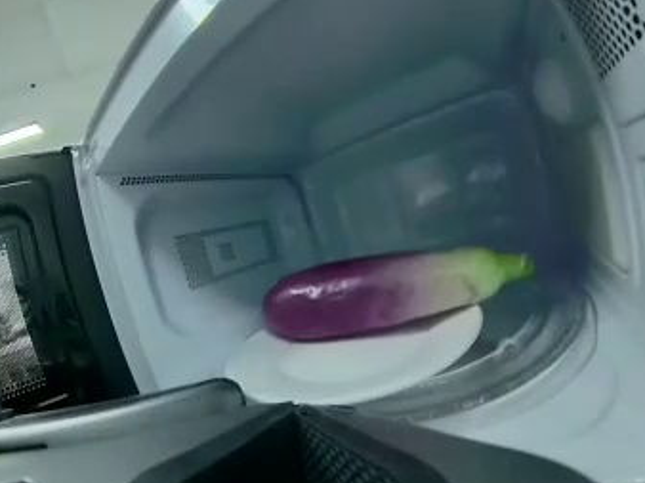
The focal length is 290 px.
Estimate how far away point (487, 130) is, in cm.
23.4
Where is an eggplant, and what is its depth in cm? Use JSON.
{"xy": [353, 296], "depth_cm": 15.9}
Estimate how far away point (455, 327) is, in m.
0.143
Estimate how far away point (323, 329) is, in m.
0.168
